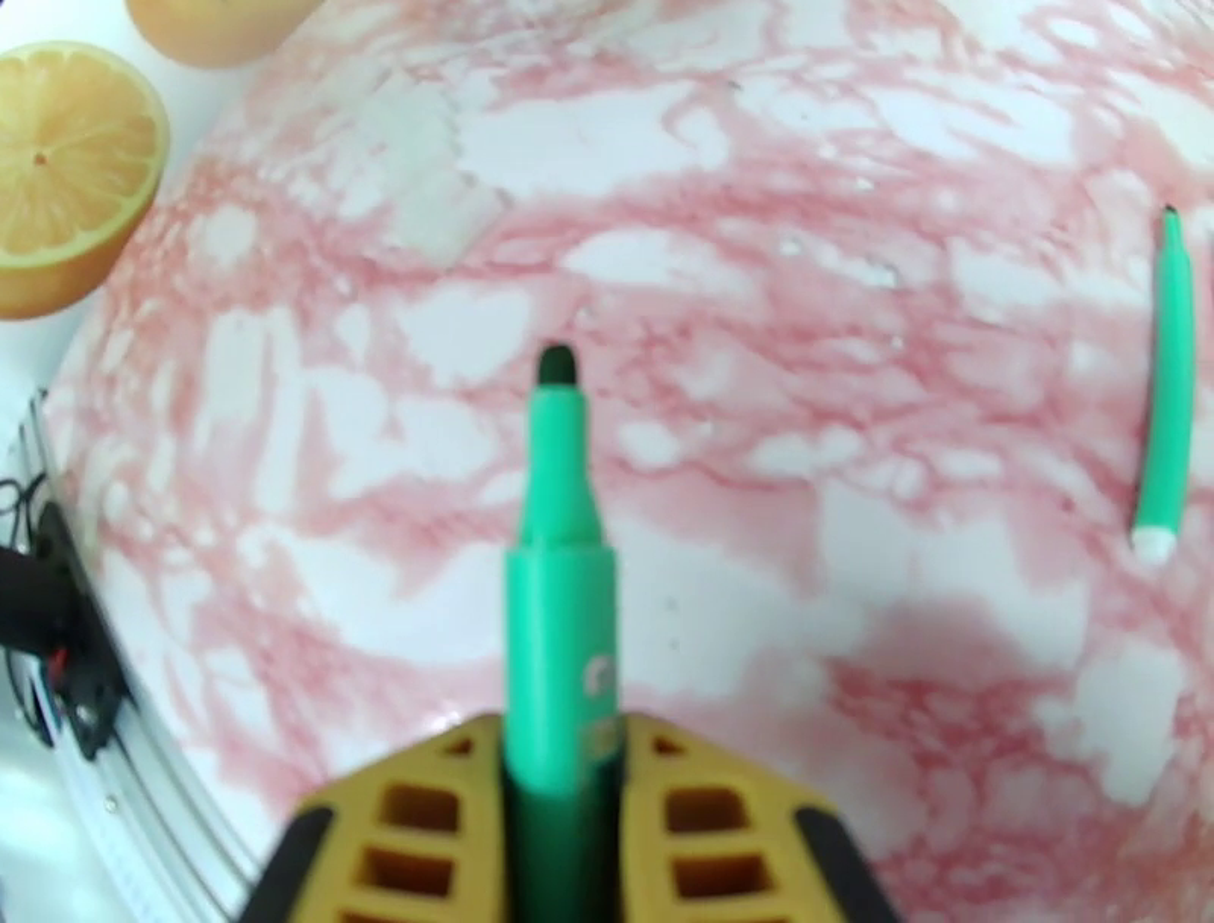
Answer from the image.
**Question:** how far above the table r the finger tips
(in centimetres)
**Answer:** 6.6

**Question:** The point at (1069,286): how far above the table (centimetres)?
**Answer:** 0.0

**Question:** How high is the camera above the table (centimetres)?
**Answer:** 16.1

